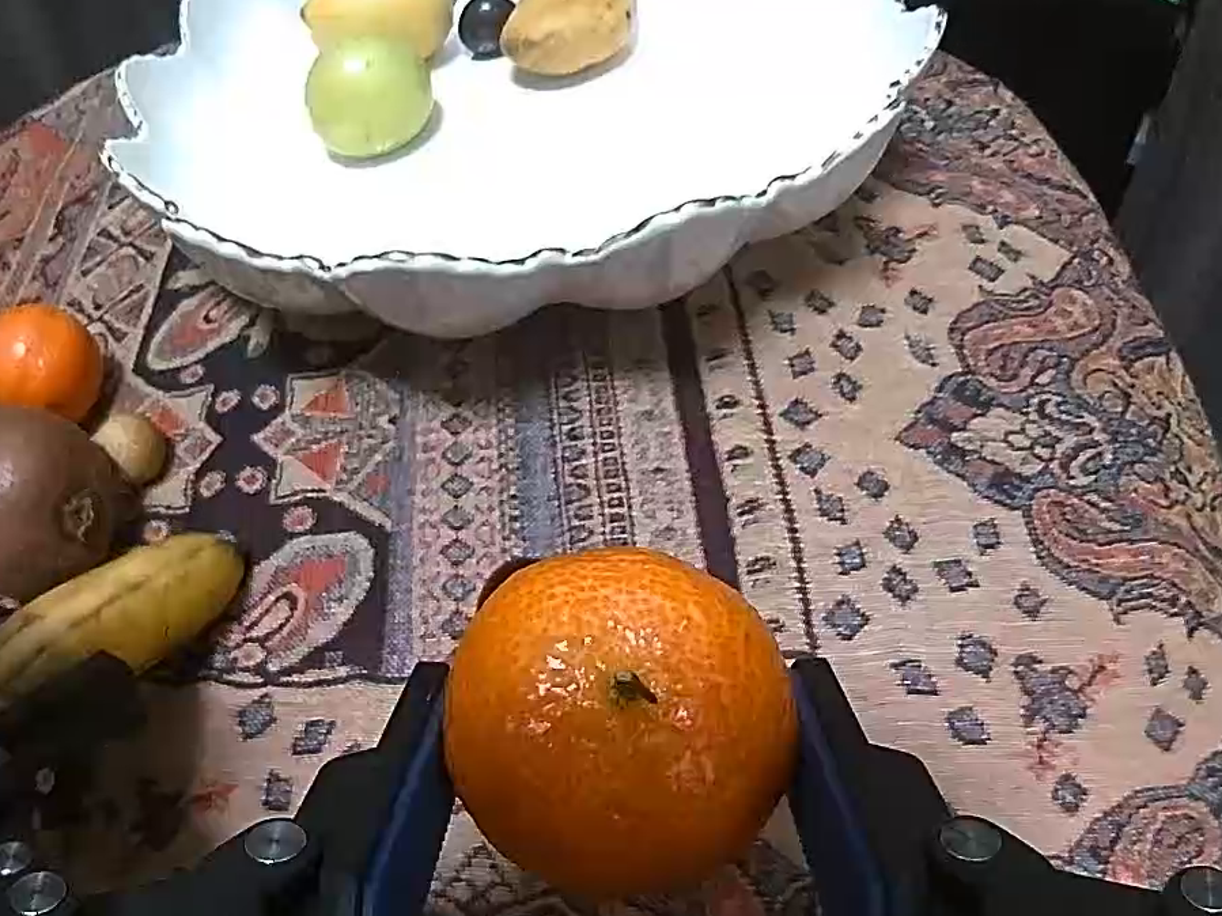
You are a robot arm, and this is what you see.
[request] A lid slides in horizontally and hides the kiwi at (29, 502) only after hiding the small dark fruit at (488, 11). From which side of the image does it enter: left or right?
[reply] right
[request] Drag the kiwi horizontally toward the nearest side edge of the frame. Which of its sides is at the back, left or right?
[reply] right
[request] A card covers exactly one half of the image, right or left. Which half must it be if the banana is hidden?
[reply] left
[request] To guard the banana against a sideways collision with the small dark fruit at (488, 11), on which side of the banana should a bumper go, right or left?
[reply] right
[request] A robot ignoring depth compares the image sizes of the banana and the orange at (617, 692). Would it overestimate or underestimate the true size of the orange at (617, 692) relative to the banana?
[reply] overestimate
